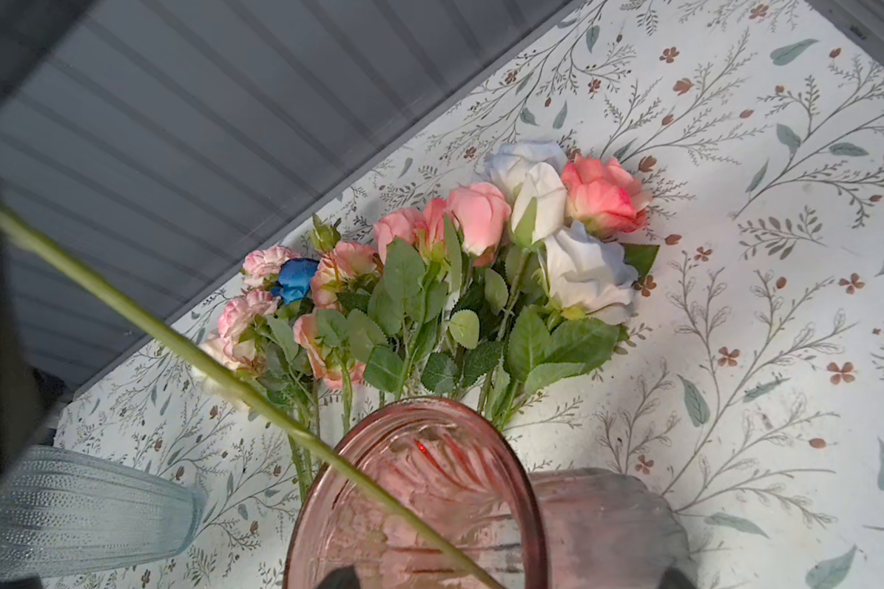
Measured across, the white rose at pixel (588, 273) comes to 6.5 cm.
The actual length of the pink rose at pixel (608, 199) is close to 7.0 cm.
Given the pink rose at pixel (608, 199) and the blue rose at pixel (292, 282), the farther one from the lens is the blue rose.
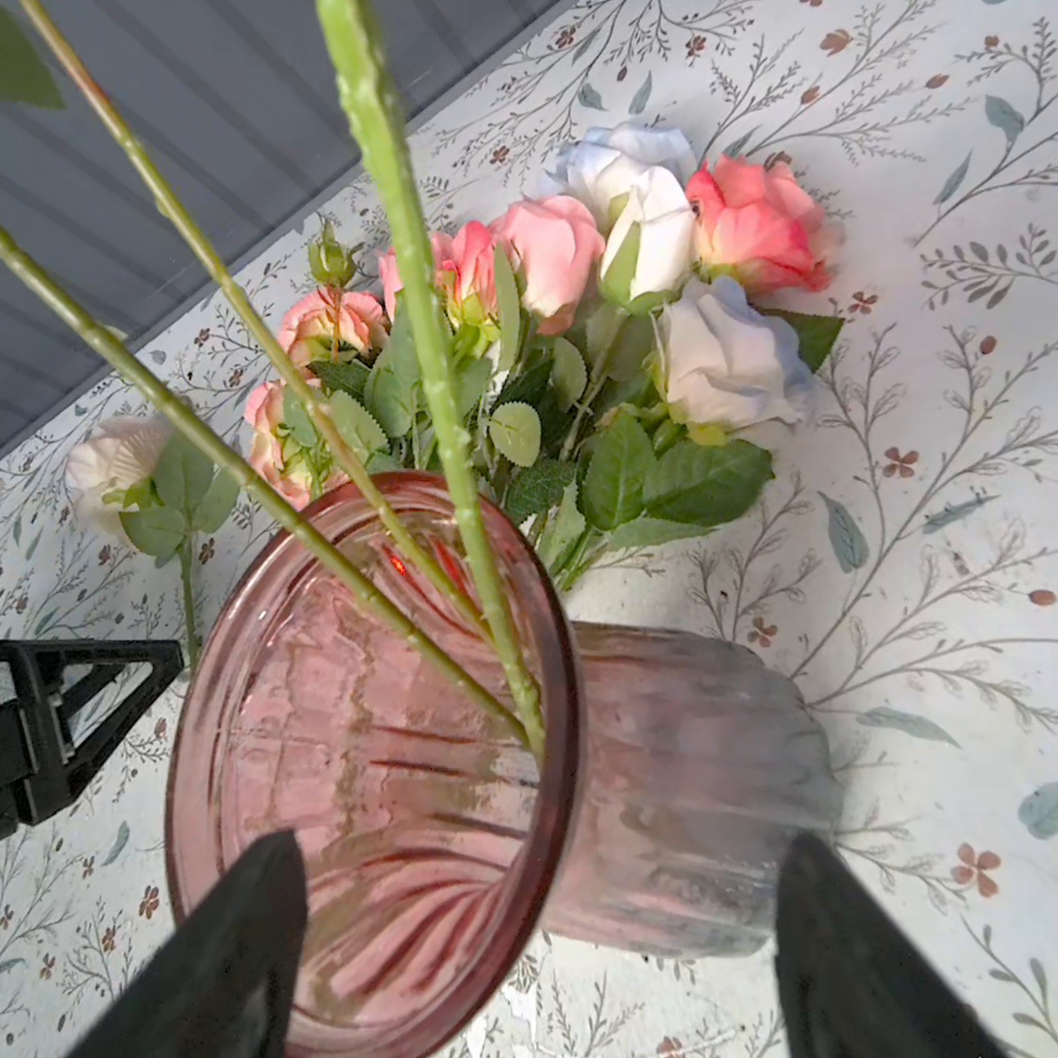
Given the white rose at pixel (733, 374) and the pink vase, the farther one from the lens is the white rose.
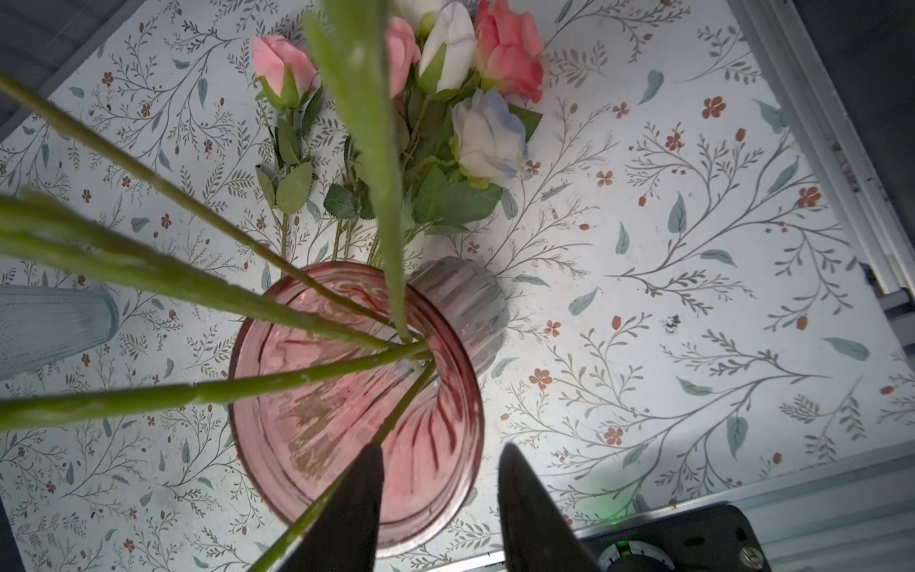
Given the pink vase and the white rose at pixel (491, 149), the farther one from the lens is the white rose.
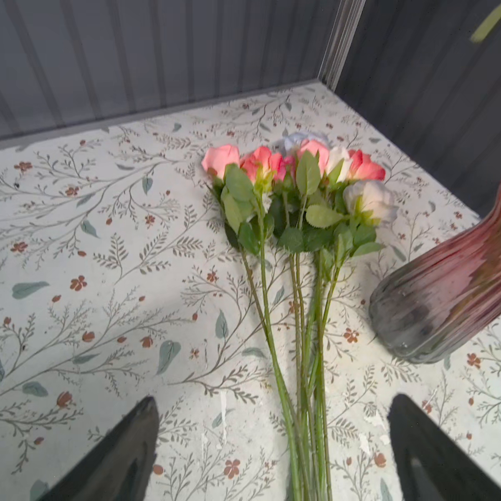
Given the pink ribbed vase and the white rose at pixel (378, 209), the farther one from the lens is the white rose.
